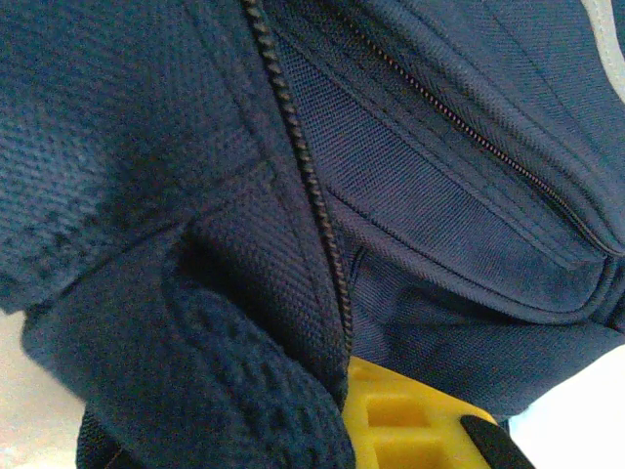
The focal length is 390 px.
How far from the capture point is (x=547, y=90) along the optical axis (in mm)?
132

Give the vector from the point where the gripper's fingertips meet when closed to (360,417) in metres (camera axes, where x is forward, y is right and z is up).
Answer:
(-0.029, 0.006, 0.004)

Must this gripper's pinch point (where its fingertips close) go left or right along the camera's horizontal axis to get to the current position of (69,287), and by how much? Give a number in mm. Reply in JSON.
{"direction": "left", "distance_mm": 36}

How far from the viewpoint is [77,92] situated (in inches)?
1.97

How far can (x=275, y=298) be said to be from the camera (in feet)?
0.202

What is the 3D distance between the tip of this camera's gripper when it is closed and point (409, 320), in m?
0.065

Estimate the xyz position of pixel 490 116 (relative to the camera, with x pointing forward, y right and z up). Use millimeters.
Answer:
(120, 56, 37)

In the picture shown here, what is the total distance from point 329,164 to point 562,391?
0.275 meters

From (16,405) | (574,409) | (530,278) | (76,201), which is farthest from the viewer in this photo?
(574,409)

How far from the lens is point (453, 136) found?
0.411 feet

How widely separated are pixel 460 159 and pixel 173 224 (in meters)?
0.104

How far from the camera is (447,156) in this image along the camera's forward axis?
0.413ft

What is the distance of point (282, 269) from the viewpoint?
0.061m

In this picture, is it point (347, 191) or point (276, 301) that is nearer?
point (276, 301)

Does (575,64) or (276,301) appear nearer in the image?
(276,301)

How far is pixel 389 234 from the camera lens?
121 millimetres

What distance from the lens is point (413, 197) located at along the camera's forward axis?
0.404ft

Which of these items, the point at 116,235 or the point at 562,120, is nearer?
the point at 116,235

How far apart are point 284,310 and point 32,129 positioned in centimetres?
4.2

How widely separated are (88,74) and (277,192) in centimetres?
3.0

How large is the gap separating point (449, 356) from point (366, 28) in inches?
4.66

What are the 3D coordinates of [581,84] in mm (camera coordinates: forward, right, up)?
(140, 99, 55)

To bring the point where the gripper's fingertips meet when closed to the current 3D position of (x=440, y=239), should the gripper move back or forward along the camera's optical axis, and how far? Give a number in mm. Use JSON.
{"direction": "forward", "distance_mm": 36}

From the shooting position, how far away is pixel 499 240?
0.466ft

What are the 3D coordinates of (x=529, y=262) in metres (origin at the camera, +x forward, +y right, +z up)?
(0.151, 0.086, -0.011)

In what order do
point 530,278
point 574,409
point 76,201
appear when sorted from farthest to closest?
point 574,409
point 530,278
point 76,201

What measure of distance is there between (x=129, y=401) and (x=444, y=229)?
0.108 meters
